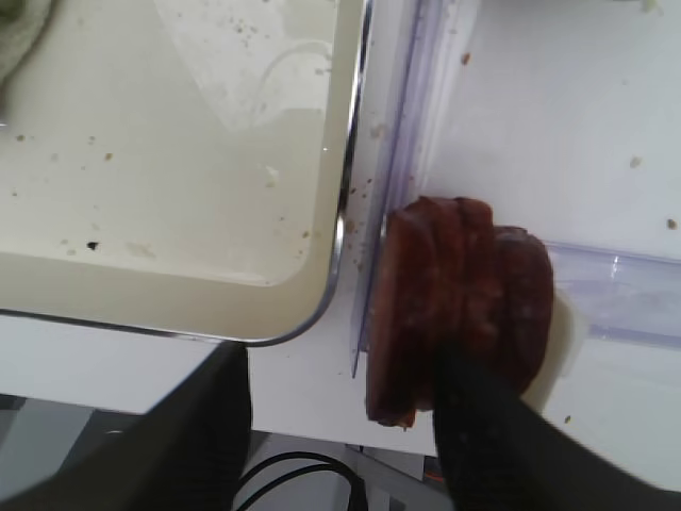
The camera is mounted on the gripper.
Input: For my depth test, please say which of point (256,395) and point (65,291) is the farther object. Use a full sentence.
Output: Comparing point (256,395) with point (65,291), the object at greater depth is point (256,395).
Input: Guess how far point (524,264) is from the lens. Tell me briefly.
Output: The distance between the lens and point (524,264) is 13.5 cm.
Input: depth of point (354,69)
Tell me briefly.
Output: Looking through the camera, point (354,69) is about 16.5 cm away.
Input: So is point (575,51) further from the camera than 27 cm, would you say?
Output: no
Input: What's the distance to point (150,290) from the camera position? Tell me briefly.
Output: The image puts point (150,290) at a depth of 19.1 cm.
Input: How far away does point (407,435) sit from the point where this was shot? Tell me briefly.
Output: The distance from the camera to point (407,435) is 22.4 cm.
